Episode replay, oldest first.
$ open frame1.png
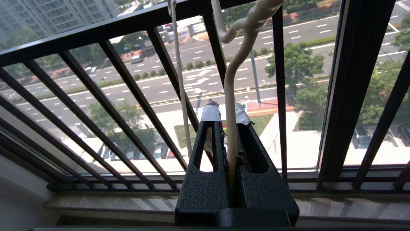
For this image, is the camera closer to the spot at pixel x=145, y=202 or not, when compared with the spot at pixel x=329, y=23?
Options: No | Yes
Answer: No
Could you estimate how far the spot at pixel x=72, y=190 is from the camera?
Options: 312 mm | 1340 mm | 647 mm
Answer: 1340 mm
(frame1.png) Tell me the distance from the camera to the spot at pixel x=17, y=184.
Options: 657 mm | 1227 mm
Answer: 1227 mm
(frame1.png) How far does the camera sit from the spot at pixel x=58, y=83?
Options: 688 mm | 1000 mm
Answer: 688 mm
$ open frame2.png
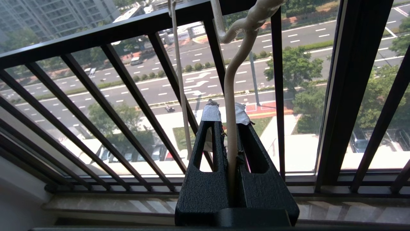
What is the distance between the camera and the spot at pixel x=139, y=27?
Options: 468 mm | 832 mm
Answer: 468 mm
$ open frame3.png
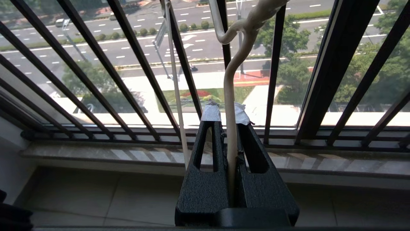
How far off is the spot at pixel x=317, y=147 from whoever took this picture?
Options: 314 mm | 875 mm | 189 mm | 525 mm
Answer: 875 mm
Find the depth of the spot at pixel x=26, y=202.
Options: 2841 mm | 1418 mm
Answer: 1418 mm
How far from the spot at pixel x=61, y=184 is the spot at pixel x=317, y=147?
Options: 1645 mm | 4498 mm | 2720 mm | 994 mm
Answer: 1645 mm
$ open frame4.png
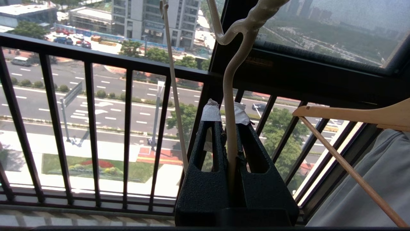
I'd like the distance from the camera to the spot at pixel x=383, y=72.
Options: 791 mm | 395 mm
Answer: 791 mm
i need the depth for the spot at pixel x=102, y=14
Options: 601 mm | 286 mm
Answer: 601 mm
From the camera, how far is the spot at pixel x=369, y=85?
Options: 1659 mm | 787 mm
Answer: 787 mm
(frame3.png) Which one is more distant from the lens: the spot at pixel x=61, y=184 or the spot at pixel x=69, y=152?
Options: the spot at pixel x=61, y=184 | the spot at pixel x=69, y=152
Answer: the spot at pixel x=61, y=184
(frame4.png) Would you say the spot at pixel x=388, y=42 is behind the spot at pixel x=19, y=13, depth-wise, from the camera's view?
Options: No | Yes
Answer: Yes
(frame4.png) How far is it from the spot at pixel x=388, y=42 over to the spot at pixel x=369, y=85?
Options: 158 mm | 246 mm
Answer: 158 mm
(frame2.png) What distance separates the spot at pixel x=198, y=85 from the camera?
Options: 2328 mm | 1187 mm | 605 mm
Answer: 605 mm
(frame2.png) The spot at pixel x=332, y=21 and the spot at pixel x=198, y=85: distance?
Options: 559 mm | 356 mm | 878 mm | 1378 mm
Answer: 356 mm
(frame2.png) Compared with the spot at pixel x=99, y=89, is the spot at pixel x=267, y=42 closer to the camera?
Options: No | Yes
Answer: Yes
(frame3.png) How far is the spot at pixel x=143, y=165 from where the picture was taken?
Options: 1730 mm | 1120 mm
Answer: 1120 mm
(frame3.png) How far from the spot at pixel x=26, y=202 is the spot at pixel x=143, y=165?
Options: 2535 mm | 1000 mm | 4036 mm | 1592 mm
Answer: 1000 mm
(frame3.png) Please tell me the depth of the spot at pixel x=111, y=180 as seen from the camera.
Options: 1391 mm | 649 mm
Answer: 1391 mm
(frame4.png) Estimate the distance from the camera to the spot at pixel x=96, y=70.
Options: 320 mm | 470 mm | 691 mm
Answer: 691 mm
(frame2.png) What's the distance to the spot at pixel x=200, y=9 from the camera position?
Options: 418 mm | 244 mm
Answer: 418 mm
